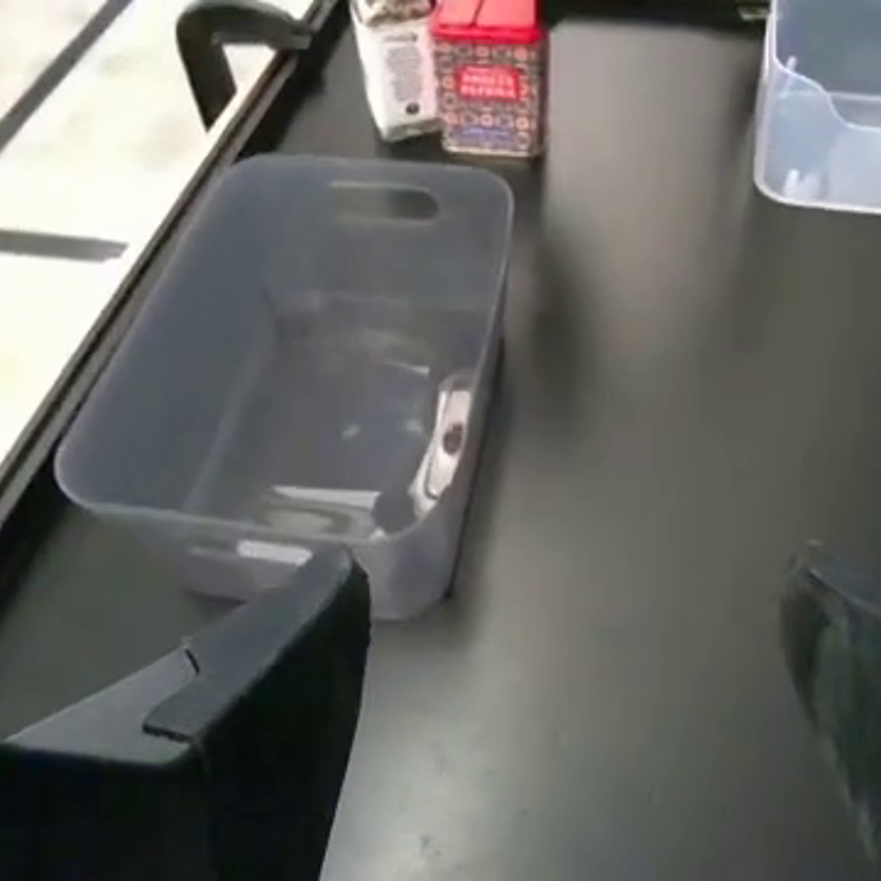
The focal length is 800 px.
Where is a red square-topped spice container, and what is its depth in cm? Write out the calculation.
Pixel: (478, 113)
Edges: (439, 78), (544, 78)
Size in pixels = 544 − 439 = 105 px
Real size ≈ 6.4 cm
Depth = focal length × real size ÷ size in pixels = 800 × 6.4 ÷ 105 = 48.8 cm
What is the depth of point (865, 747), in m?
0.09
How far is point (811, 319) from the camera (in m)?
0.42
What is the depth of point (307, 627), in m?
0.08
